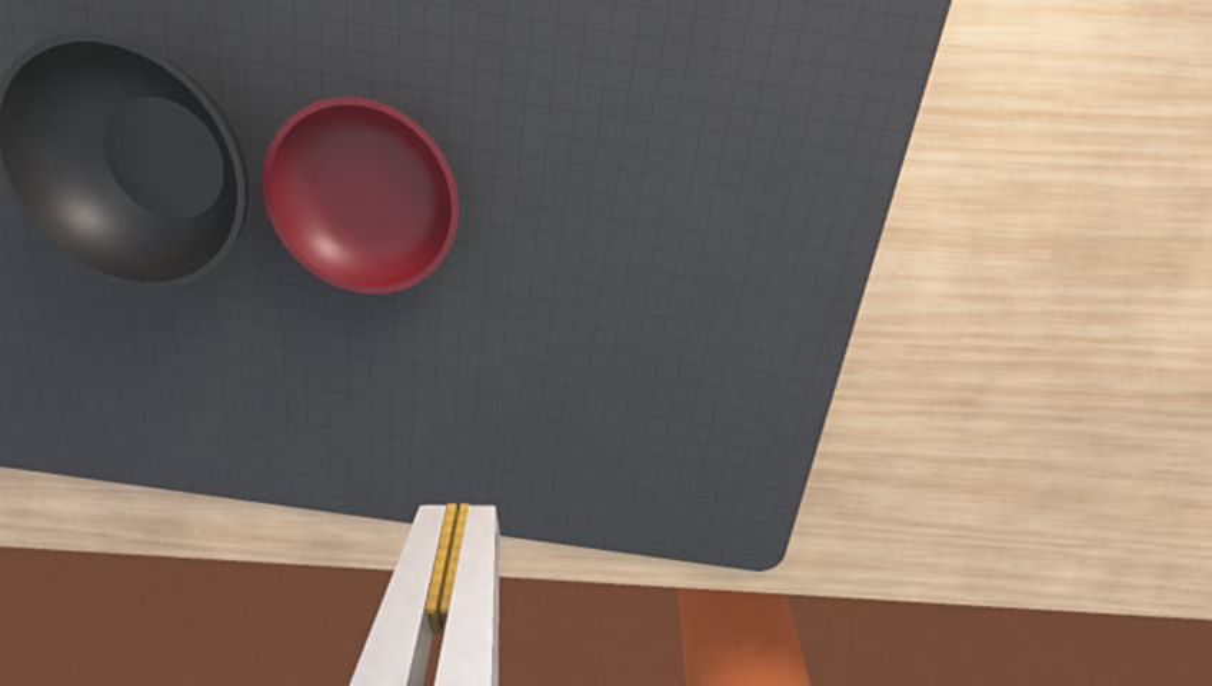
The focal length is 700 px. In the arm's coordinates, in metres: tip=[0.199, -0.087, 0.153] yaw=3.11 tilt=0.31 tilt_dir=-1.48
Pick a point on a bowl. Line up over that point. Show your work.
Bowl: at (360, 195)
Going straight down, the gripper lands at: (558, 255)
Gap right in the image ≈ -0.087 m
Gap up in the image ≈ 0.027 m
Image right, in the arm's axes = (cos(yaw), sin(yaw)) = (cos(3.11), sin(3.11)) = (-1.000, 0.032)
Image up, in the arm's axes = (-sin(yaw), cos(yaw)) = (-0.032, -1.000)
Move = gap right * image right + gap up * image up = -0.087 * (-1.000, 0.032) + 0.027 * (-0.032, -1.000) = (0.086, -0.030) m
New position = tip + move = (0.199, -0.087) + (0.086, -0.030) = (0.285, -0.117) m
Length of the move = sqrt(0.086^2 + (-0.030)^2) = 0.091 m
Lined up already (within 0.02 m)? 0.091 >= 0.02, so no
